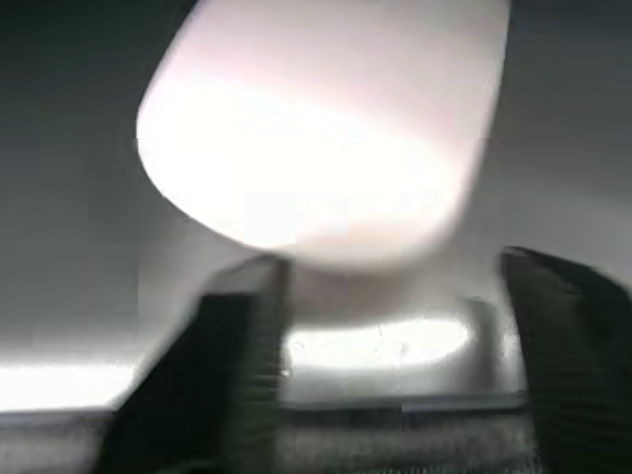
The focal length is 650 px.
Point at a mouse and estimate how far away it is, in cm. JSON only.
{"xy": [325, 96], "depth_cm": 9.9}
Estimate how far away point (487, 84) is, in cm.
10.8
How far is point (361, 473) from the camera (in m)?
0.102
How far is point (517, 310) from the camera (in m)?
0.093
